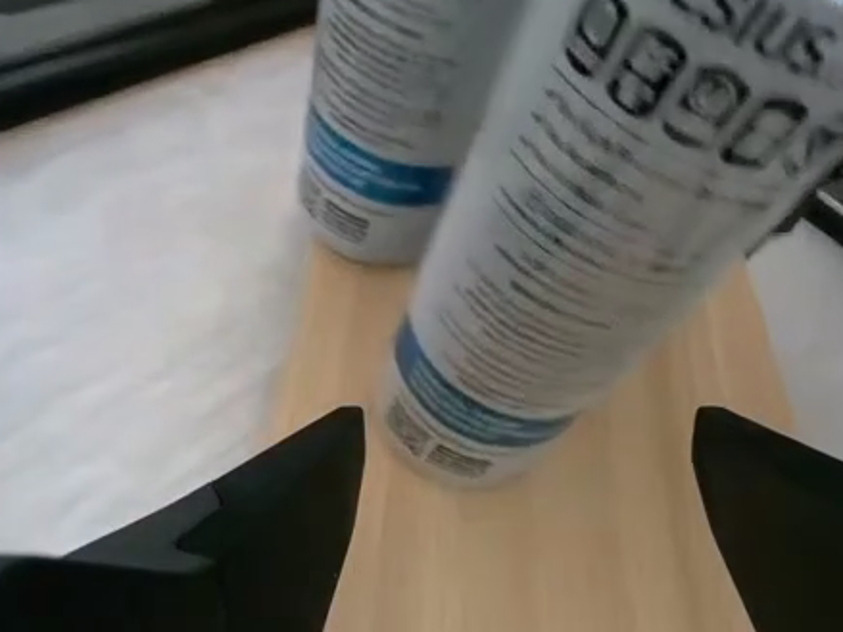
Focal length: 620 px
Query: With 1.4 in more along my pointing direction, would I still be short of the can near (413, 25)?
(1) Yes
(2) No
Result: 1
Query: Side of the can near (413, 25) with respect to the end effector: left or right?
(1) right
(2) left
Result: 2
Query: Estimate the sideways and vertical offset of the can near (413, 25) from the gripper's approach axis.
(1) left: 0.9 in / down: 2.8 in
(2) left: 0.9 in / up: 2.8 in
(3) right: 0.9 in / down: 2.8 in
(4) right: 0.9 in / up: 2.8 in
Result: 2
